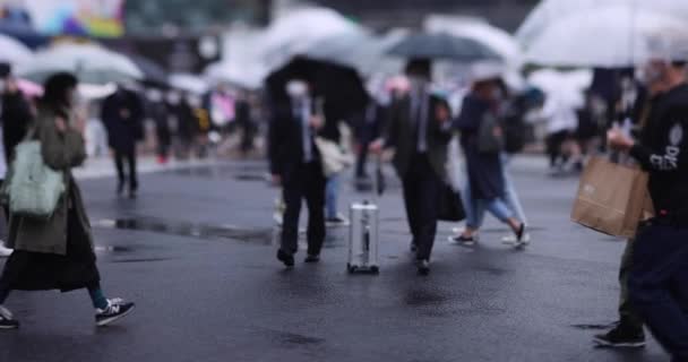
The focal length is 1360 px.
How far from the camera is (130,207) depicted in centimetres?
1789

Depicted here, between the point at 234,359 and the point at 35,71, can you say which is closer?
the point at 234,359

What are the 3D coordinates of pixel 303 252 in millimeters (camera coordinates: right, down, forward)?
(-370, 663, 12562)

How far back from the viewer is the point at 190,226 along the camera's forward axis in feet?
50.2

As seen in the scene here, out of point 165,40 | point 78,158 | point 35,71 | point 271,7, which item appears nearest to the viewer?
point 78,158

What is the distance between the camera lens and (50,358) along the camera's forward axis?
293 inches

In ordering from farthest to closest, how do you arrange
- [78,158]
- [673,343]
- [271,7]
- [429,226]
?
1. [271,7]
2. [429,226]
3. [78,158]
4. [673,343]

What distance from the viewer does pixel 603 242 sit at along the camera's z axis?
13883 mm

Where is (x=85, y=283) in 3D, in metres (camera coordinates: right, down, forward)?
(-1.58, 0.63, 8.34)

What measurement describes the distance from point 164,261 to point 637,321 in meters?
5.16

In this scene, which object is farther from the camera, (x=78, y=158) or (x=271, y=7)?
(x=271, y=7)

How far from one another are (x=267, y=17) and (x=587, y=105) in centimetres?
3744

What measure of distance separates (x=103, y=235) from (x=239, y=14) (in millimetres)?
53263

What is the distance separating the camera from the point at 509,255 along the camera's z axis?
41.7ft

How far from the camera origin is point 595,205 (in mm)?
7430

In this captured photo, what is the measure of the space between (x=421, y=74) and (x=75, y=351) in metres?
4.54

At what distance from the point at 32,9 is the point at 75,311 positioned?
151 feet

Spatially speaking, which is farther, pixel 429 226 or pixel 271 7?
pixel 271 7

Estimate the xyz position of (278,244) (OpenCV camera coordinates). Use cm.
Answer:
(-64, 63, 1341)

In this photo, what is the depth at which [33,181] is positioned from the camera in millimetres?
8188

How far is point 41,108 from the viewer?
844 cm

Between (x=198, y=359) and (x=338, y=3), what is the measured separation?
51.6 metres

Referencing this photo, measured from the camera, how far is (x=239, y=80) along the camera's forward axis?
150ft
